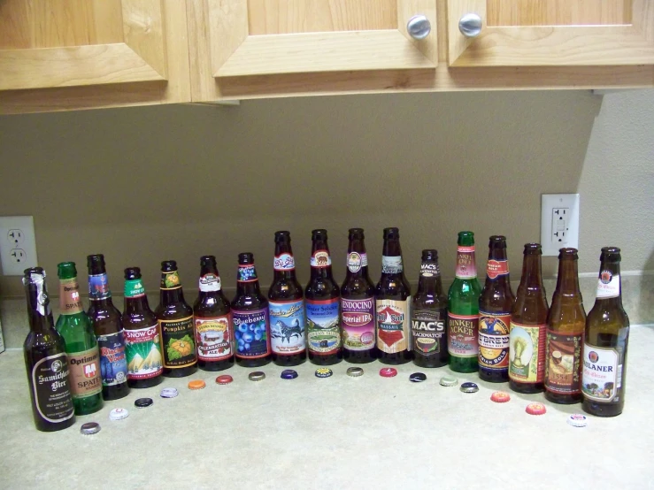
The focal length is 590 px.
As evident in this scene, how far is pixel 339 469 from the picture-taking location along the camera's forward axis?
837 millimetres

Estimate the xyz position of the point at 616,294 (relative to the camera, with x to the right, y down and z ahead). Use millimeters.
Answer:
(458, 79, 942)

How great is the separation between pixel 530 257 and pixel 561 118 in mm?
400

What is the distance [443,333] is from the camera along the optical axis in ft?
3.81

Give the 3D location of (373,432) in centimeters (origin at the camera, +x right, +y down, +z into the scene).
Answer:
(7, 30, 93)

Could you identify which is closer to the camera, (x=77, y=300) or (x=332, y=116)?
(x=77, y=300)

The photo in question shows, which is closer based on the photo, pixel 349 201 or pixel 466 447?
pixel 466 447

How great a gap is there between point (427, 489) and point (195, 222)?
81 cm

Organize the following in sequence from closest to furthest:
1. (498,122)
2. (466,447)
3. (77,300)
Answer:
(466,447), (77,300), (498,122)

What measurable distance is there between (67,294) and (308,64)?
57 centimetres

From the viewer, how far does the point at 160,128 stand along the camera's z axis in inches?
52.0

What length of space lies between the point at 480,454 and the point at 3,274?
44.6 inches

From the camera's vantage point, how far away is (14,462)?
90 cm

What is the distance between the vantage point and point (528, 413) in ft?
3.20

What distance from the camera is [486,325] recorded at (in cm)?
108

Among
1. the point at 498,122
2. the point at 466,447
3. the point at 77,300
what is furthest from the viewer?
the point at 498,122

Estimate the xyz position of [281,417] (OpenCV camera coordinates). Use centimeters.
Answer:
(-8, 29, 100)

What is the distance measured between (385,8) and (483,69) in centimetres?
18

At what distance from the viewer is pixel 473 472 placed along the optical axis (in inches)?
32.0

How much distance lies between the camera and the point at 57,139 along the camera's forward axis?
1346 mm

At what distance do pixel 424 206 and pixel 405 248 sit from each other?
0.33 feet

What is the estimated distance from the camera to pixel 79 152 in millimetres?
1347

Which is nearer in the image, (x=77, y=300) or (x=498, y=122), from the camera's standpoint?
(x=77, y=300)
